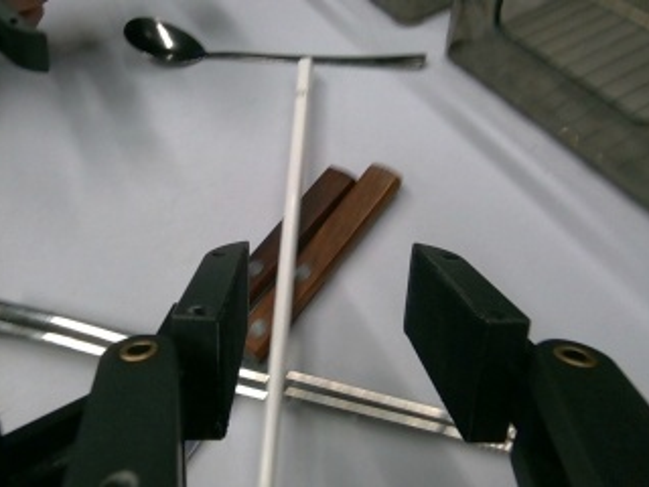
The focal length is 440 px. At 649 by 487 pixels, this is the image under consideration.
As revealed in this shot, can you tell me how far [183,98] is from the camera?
0.824 ft

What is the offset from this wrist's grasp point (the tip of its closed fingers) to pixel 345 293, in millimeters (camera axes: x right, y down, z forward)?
(9, 13, 63)

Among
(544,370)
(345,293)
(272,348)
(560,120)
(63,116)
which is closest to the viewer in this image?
(544,370)

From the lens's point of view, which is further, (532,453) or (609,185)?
(609,185)

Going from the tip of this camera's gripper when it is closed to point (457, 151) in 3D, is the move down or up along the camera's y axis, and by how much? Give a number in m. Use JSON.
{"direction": "up", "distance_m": 0.049}

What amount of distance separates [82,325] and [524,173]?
196 mm

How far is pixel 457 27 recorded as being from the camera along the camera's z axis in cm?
22.8

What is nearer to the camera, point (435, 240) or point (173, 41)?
point (435, 240)

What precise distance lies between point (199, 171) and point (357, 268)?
0.097 m

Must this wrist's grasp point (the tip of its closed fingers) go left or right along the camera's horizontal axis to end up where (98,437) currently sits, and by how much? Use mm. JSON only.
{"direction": "left", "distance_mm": 25}

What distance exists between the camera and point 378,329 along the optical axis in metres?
0.167

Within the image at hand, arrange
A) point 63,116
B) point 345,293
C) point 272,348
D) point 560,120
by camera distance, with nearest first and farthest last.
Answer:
point 272,348 < point 345,293 < point 560,120 < point 63,116

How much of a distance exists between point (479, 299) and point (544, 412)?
0.069 feet

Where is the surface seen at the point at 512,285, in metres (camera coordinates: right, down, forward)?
(0.070, 0.016, 0.172)

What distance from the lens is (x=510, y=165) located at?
0.202 metres

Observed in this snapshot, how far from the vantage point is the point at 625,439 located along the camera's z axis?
5.5 cm

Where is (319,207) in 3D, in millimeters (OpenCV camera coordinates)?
(-3, -15, 187)

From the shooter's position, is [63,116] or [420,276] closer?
[420,276]

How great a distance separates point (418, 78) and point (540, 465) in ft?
0.694

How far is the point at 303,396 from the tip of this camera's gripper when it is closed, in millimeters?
63

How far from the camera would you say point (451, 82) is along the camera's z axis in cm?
23.5

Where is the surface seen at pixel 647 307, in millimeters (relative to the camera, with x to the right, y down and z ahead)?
(112, 22, 164)

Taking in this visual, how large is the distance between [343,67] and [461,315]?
205mm

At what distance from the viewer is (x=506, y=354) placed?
0.074 meters

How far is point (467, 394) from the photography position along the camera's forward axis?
79 millimetres

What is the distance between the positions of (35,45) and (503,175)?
0.676 ft

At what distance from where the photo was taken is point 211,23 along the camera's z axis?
11.44 inches
